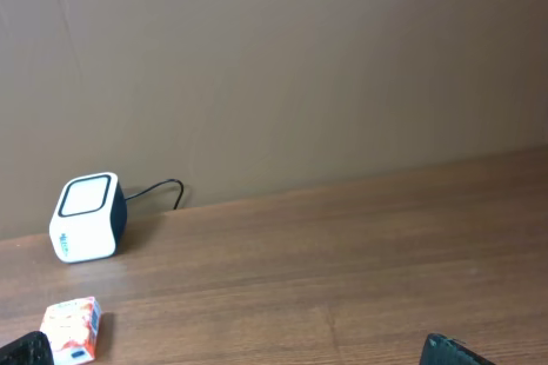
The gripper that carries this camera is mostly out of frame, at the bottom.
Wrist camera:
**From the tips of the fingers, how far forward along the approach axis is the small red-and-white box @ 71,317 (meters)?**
0.228 meters

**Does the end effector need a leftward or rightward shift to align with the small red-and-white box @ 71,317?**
Left

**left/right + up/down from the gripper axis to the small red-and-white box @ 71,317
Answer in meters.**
0.167 meters to the left; 0.183 meters down

